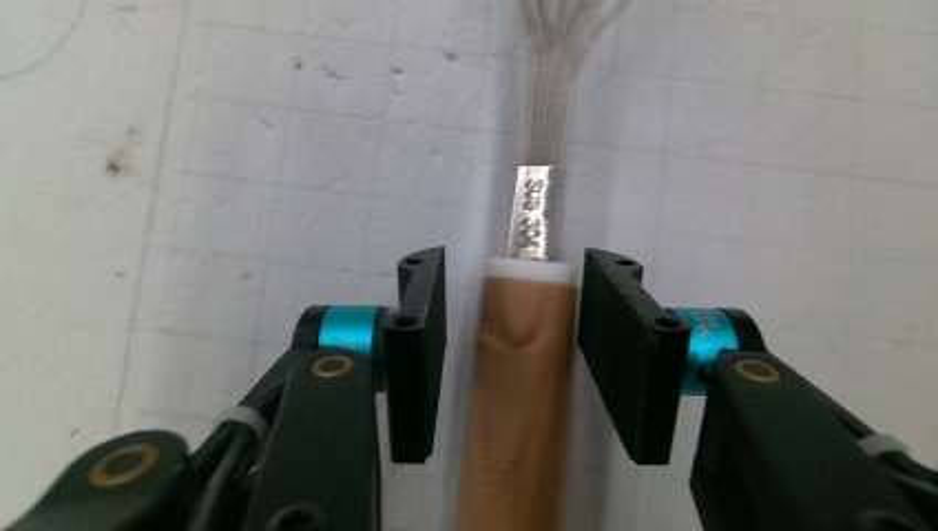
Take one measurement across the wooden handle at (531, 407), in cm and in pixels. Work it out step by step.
Real size ~ 1.6 cm
Edges: (472, 403), (567, 410)
Apparent size = sqrt((567 - 472)**2 + (410 - 403)**2) = 95 px
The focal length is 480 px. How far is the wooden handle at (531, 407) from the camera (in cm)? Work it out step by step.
Depth = focal length * real size / apparent size = 480 * 1.6 / 95 = 8.1 cm
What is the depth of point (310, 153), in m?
0.120
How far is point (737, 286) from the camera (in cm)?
11.5
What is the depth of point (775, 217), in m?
0.118
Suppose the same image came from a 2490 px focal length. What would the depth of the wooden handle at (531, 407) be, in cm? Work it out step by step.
Depth = focal length * real size / apparent size = 2490 * 1.6 / 95 = 41.9 cm
